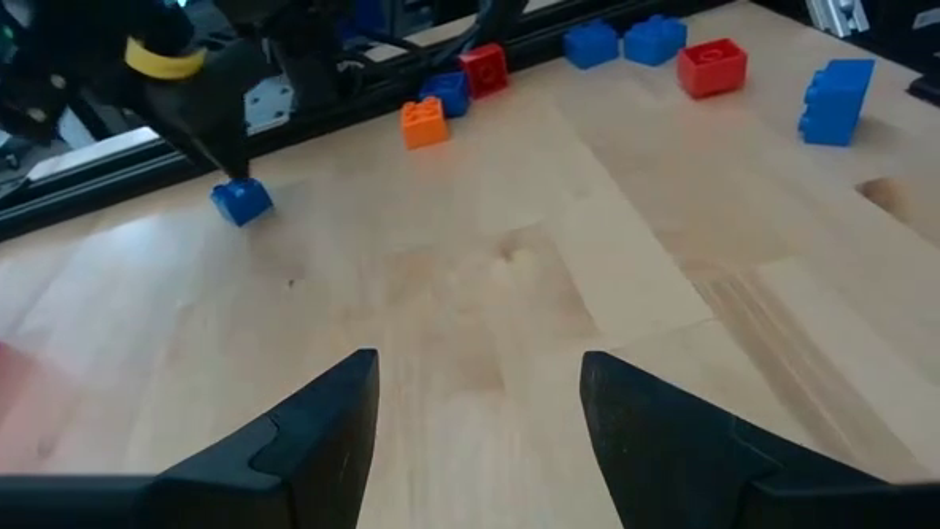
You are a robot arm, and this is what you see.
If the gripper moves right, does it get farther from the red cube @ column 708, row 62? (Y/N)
N
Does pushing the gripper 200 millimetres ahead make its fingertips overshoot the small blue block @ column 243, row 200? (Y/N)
N
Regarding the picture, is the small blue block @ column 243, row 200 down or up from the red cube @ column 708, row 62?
down
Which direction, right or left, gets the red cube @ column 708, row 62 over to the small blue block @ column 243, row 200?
left
